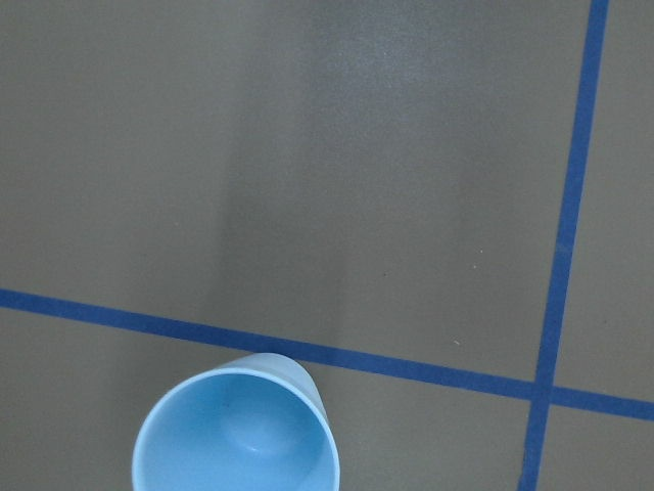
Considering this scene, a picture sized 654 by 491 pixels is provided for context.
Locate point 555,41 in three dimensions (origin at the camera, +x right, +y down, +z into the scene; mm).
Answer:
(124, -110, 257)

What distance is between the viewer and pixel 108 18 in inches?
10.28

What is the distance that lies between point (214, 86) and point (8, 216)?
13.4 cm

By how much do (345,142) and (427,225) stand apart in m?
0.064

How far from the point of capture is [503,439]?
0.254 m

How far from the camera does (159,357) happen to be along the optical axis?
25.7cm

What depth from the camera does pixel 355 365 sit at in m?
0.256

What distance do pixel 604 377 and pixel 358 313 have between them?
0.137m

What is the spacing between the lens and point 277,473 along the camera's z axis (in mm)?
235

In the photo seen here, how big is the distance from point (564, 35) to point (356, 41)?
0.114 m

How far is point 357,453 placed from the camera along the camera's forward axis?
255 mm

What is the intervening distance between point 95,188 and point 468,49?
21.8 cm

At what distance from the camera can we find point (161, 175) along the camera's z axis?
259mm

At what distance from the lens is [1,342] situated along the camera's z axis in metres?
0.258

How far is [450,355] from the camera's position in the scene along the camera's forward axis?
0.837 ft

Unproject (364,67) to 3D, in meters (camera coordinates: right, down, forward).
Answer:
(0.020, -0.097, 0.259)

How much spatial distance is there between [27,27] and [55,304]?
0.510 feet

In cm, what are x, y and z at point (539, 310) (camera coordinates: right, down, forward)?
(11.5, 3.6, 25.5)
